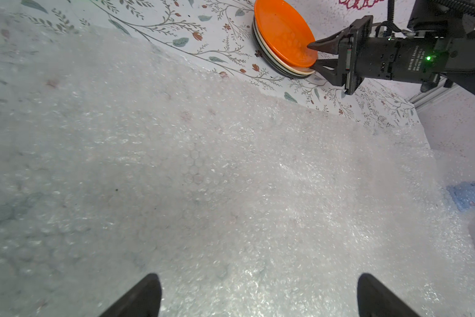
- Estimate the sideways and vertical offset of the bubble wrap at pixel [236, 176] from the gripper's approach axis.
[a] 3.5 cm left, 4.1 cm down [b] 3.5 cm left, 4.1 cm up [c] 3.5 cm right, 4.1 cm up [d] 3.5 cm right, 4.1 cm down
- a
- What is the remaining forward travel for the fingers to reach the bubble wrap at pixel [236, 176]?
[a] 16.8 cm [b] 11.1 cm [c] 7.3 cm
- a
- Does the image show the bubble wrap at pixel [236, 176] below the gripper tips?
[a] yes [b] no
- b
